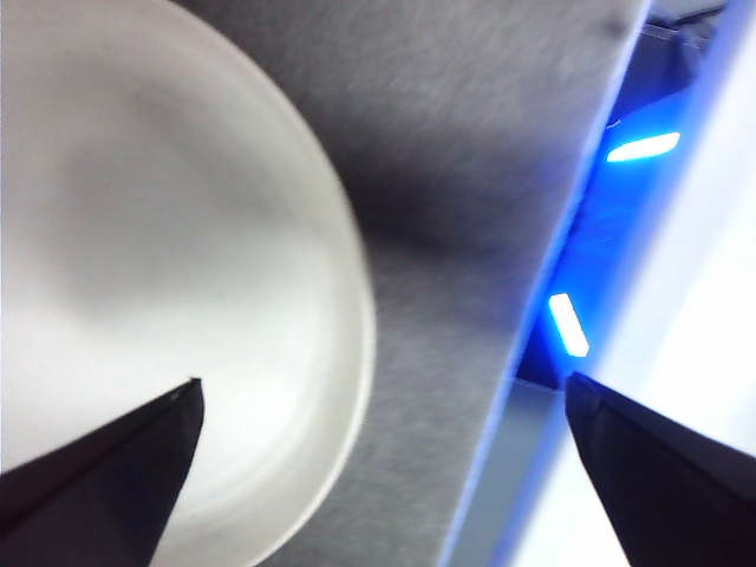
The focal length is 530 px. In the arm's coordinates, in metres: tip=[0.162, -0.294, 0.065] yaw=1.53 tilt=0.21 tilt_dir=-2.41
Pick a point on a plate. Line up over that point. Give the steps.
Plate: at (182, 242)
Spot straight below the gripper: (415, 338)
Error right in the picture ≈ -0.074 m
Error up in the picture ≈ 0.032 m
Picture right, in the arm's axes = (cos(yaw), sin(yaw)) = (cos(1.53), sin(1.53)) = (0.041, 0.999)
Picture up, in the arm's axes = (-sin(yaw), cos(yaw)) = (-0.999, 0.041)
Move = error right × picture right + error up × picture up = -0.074 × (0.041, 0.999) + 0.032 × (-0.999, 0.041) = (-0.035, -0.073) m
Target = tip + move = (0.162, -0.294) + (-0.035, -0.073) = (0.127, -0.367) m
Distance to move = √((-0.035)² + (-0.073)²) = 0.081 m
Lined up before the move (within 0.02 m)? 0.081 ≥ 0.02, so no
